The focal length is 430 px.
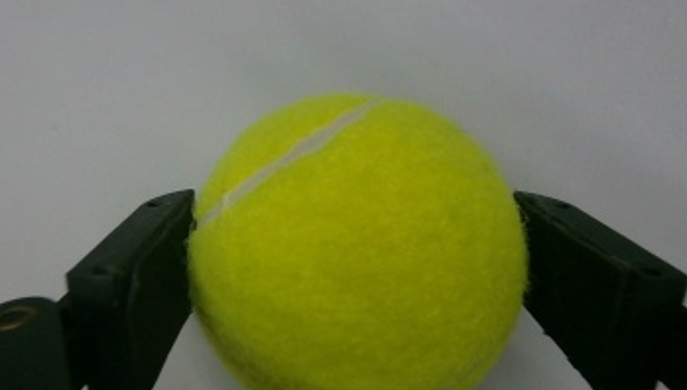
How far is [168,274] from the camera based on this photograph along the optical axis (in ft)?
0.246

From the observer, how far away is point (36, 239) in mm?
124

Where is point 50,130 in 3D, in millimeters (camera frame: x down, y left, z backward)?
(-21, 98, -135)

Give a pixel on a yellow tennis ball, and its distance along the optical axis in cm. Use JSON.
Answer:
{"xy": [357, 259], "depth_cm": 6.5}

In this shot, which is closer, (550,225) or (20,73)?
(550,225)

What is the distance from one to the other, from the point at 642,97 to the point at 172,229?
15.1 centimetres

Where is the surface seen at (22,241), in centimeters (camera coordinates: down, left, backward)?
(1.4, 9.8, -12.4)

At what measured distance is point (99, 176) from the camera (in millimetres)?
131

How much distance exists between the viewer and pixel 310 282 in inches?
2.55

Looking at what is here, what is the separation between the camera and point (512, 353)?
0.393ft

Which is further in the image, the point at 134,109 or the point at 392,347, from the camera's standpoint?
the point at 134,109

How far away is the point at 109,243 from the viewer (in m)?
0.069

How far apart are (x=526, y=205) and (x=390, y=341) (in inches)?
1.81

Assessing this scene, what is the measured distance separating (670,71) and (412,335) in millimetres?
142

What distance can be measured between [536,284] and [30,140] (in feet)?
0.505

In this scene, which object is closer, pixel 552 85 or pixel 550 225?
pixel 550 225

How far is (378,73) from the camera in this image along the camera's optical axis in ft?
0.477

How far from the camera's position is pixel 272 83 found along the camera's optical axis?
0.469 ft
